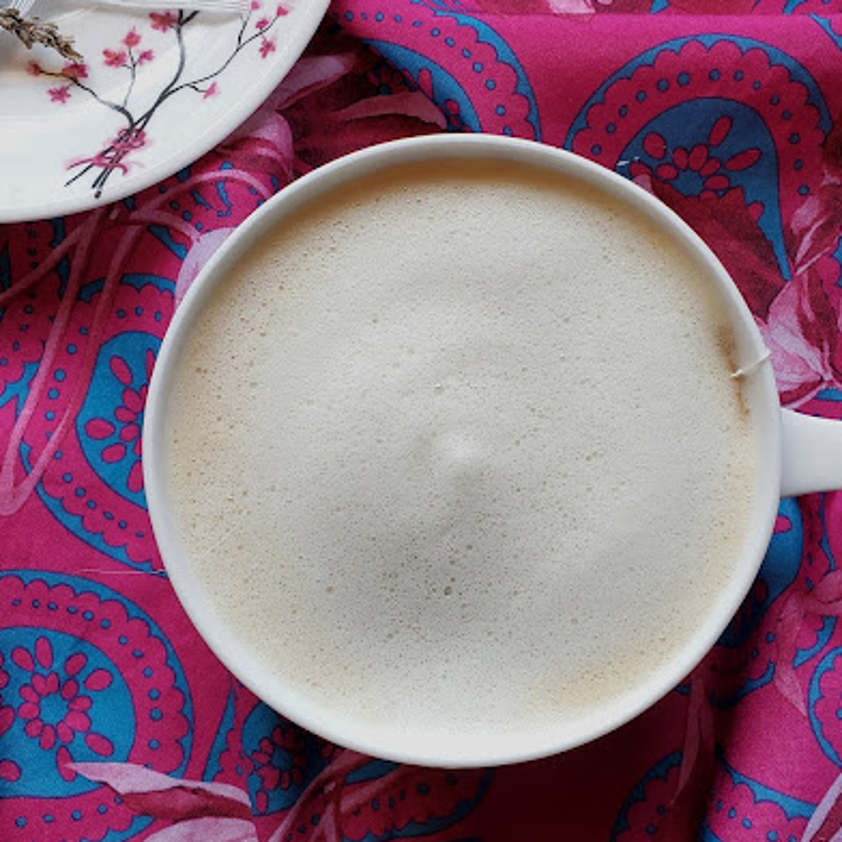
How wide does the hand have to open to take the latte drink @ 460,452 (inches)? Just the number.
Answer: 4.2
How much distance separates the camera from the white ceramic mug @ 776,465 (inches)? Just the number.
Answer: 14.7
